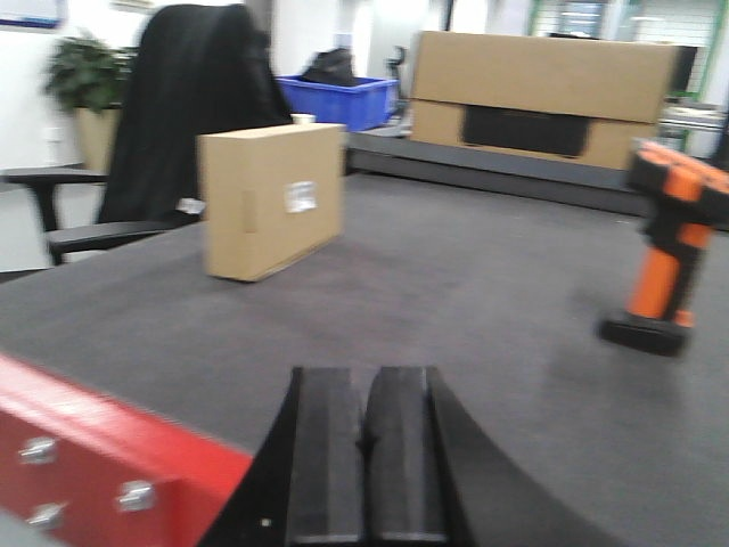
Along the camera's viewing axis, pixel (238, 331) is 49 cm out.
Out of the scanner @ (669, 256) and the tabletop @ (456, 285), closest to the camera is the scanner.
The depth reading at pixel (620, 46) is 111 cm.
